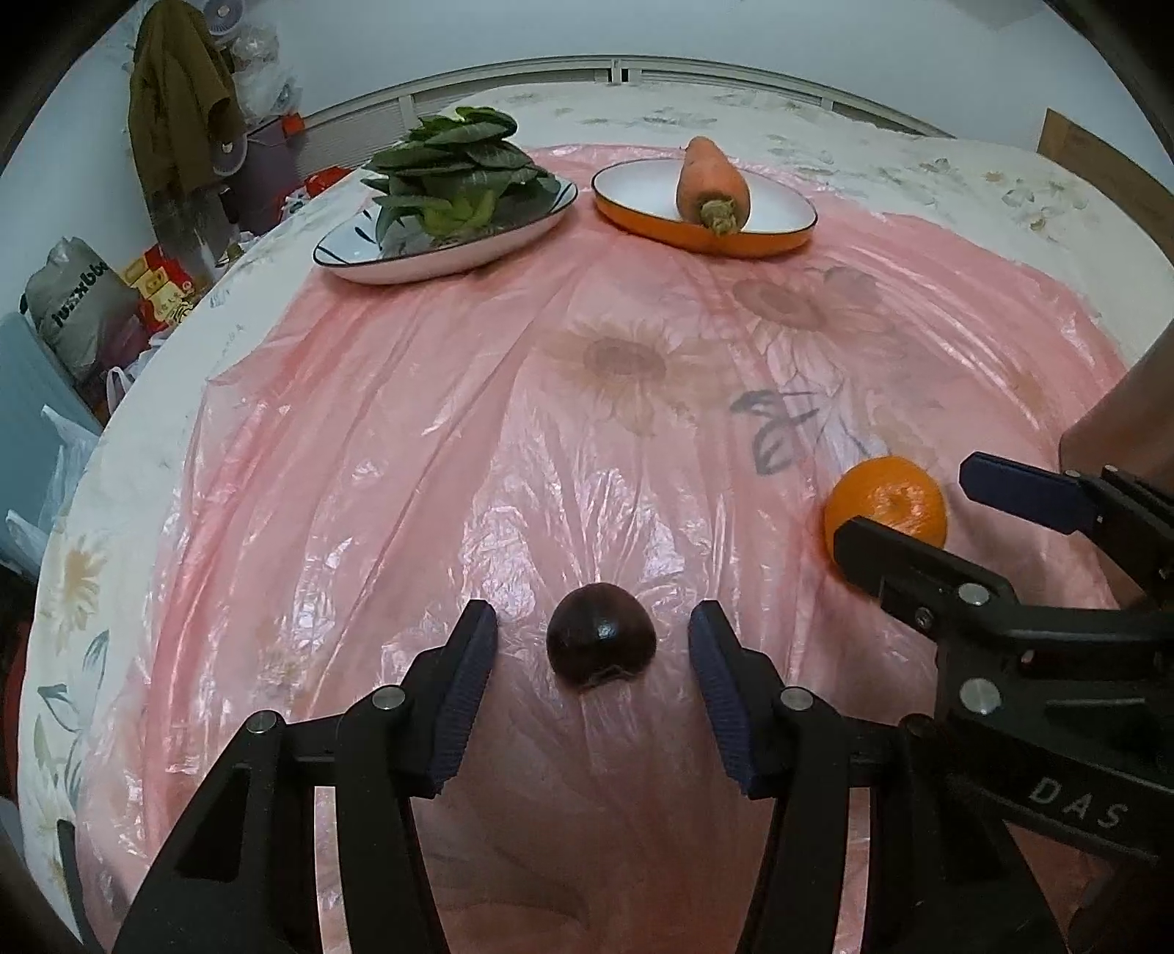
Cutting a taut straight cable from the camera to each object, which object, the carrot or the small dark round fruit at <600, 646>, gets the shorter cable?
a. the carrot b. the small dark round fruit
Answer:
b.
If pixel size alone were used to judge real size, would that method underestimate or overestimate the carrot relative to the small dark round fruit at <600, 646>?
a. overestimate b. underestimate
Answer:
b.
